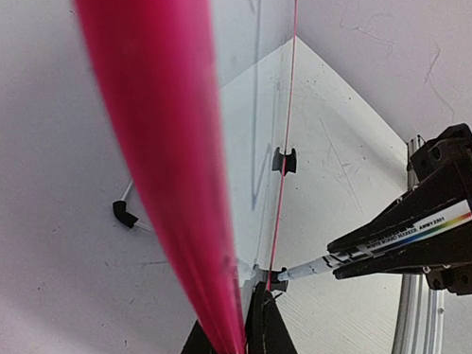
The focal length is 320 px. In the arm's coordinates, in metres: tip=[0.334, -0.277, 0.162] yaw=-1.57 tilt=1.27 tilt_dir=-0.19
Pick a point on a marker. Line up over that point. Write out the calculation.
Marker: at (400, 234)
Spot straight below the gripper: (127, 343)
Gap right in the picture ≈ 0.089 m
Gap up in the picture ≈ 0.039 m
Picture right, in the arm's axes = (cos(yaw), sin(yaw)) = (cos(-1.57), sin(-1.57)) = (0.001, -1.000)
Picture up, in the arm's axes = (-sin(yaw), cos(yaw)) = (1.000, 0.001)
Move = gap right × picture right + gap up × picture up = 0.089 × (0.001, -1.000) + 0.039 × (1.000, 0.001) = (0.039, -0.089) m
Goal = tip + move = (0.334, -0.277) + (0.039, -0.089) = (0.373, -0.366) m
Distance to move = √(0.039² + (-0.089)²) = 0.097 m
Already lined up (within 0.02 m)? 0.097 ≥ 0.02, so no
